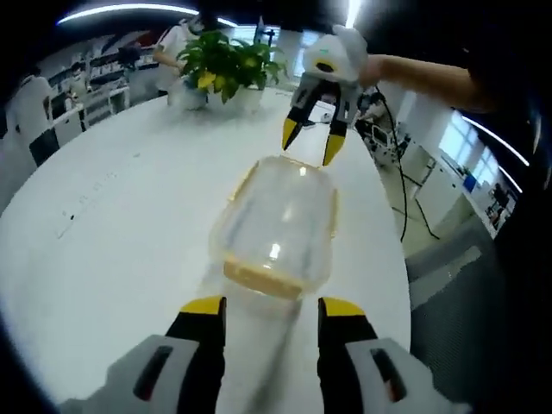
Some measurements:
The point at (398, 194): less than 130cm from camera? No
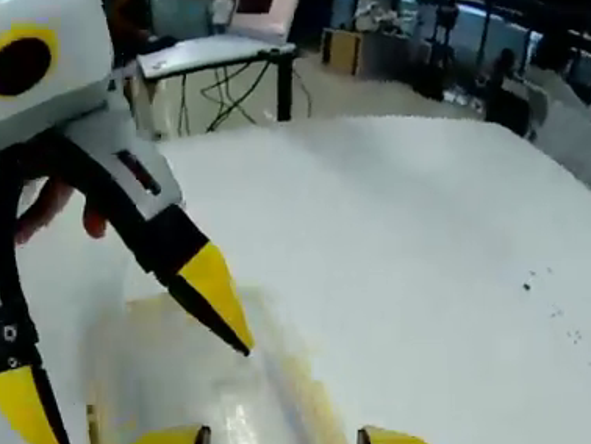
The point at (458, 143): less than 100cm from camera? Yes
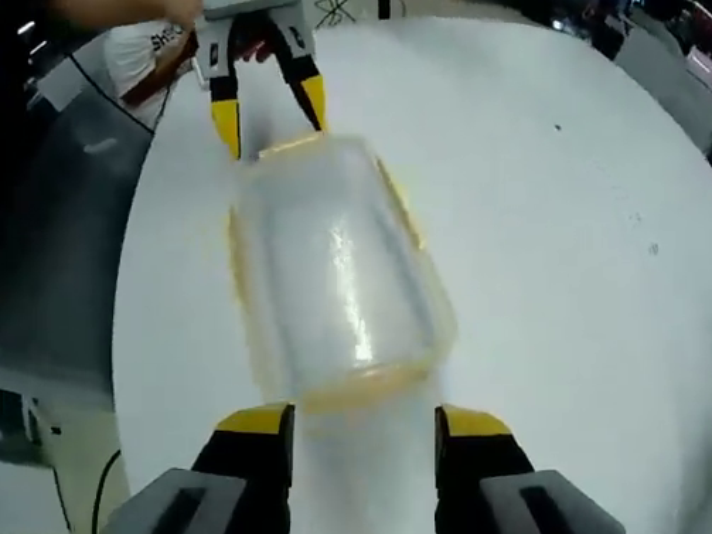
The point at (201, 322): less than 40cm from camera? Yes
